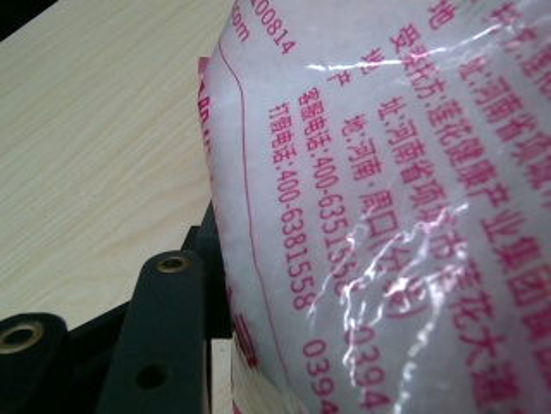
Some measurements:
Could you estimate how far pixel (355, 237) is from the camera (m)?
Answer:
Around 0.060 m.
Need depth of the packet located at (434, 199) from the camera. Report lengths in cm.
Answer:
Around 5.6 cm.
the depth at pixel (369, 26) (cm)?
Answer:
Around 7.0 cm.
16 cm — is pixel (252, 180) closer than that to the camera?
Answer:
Yep.
